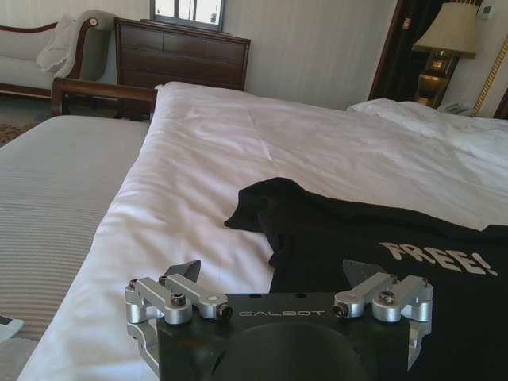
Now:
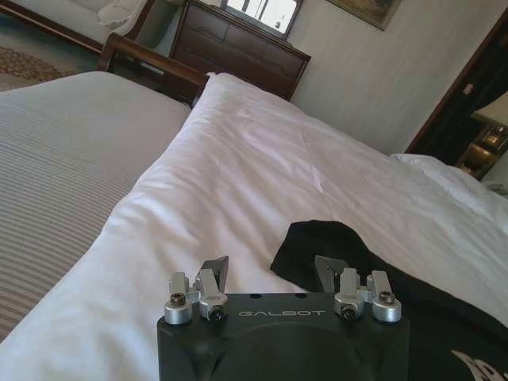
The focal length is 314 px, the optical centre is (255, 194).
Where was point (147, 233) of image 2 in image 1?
[125, 228]
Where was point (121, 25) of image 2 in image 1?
[62, 65]
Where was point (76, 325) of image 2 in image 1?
[88, 292]
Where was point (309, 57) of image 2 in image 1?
[248, 41]
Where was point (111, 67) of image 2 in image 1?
[66, 109]
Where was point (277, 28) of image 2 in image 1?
[213, 21]
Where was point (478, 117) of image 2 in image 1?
[418, 49]
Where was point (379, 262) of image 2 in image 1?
[321, 198]
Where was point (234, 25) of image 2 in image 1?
[169, 33]
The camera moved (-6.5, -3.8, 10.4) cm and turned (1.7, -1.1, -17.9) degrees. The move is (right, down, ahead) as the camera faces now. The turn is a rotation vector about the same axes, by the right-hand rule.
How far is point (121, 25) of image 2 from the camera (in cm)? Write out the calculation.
Match in image 1: (62, 65)
Lens distortion: small
Corrected for the turn = (62, 65) rotated by (-1.7, 1.1, 17.9) degrees = (119, 26)
Shift in x = 119 - 121 = -2 px, too small to triangulate
Depth by eye ~ 247.8 cm
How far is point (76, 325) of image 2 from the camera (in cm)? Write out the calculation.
Match in image 1: (88, 292)
Lens distortion: small
Corrected for the turn = (88, 292) rotated by (-1.7, 1.1, 17.9) degrees = (71, 246)
Shift in y = 246 - 325 = -79 px
Pixels from centre = 246 - 194 = 52 px
Depth = (focal length * move down - pixels from centre * move ahead) / shift = (314 * (-3.8) - 52 * 10.4) / (-79) = (-1193.2 - 540.8) / (-79) = -1734 / (-79) = 21.9 cm
